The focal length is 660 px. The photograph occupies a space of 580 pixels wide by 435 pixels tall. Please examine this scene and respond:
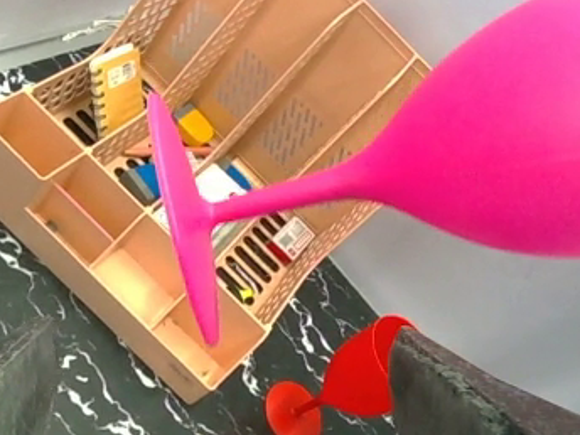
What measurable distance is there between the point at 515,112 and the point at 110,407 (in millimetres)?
504

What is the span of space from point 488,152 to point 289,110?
0.632 meters

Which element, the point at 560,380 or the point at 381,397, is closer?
the point at 381,397

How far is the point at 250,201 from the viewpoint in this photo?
0.187m

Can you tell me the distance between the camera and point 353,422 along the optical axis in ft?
2.483

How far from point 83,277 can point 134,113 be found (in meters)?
0.236

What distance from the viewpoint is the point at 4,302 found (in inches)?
22.47

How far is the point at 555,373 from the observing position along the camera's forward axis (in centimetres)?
86.0

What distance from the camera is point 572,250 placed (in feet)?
0.610

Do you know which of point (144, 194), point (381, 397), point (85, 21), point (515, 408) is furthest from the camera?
point (85, 21)

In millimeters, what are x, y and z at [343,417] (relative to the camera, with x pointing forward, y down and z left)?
(752, 229, -60)

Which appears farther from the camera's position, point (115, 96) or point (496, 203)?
point (115, 96)

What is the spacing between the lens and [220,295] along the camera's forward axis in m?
0.625

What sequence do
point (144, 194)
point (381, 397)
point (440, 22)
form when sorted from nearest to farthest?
point (381, 397) < point (144, 194) < point (440, 22)

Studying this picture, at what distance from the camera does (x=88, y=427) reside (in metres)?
0.556

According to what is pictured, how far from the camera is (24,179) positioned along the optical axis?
1.872ft

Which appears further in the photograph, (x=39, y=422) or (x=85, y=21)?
(x=85, y=21)

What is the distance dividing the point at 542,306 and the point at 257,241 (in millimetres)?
358

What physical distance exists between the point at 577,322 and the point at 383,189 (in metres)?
0.722

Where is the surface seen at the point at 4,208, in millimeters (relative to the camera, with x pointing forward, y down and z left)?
(603, -9, 270)

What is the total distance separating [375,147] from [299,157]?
0.627 m

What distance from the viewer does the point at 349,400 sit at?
0.621 metres

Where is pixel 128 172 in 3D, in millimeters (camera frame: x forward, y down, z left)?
(714, -48, 177)
